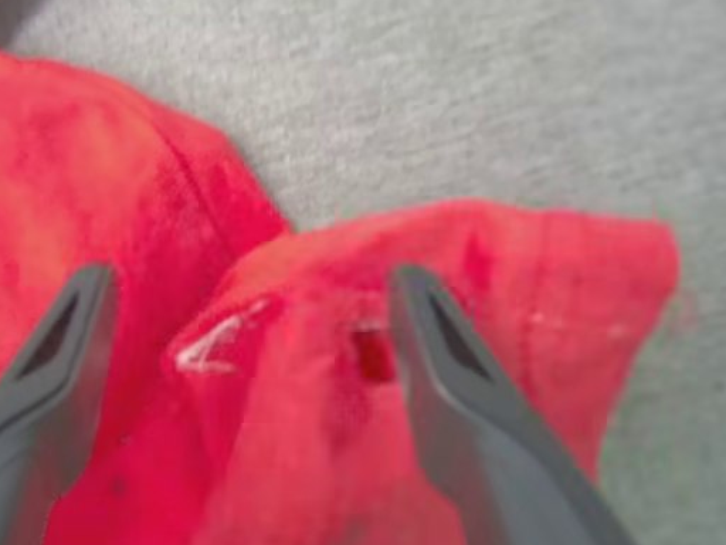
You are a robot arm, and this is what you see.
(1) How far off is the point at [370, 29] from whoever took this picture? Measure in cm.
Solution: I'd say 15.0 cm.
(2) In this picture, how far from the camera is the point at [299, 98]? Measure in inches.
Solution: Somewhere near 5.9 in.
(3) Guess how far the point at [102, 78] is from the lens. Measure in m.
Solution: Around 0.150 m.
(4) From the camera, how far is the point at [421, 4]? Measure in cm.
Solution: Around 14.9 cm.
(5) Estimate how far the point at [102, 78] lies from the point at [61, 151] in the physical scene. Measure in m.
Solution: Estimated: 0.031 m.
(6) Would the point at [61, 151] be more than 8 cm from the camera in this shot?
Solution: Yep.
